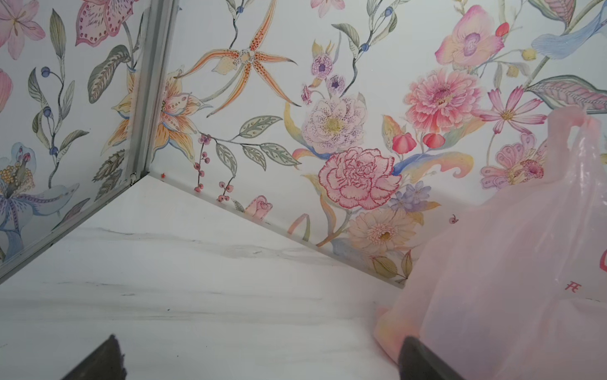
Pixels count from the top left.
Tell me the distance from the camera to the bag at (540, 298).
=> ~0.283m.
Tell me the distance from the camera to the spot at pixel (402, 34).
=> ~0.503m.
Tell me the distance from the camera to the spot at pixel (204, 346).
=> ~0.324m.
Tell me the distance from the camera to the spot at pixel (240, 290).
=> ~0.420m.
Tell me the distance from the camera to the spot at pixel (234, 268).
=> ~0.450m.
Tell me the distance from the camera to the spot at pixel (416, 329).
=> ~0.391m.
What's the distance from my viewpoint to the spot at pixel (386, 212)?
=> ~0.631m.
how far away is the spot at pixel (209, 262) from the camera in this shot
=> ~0.434m.
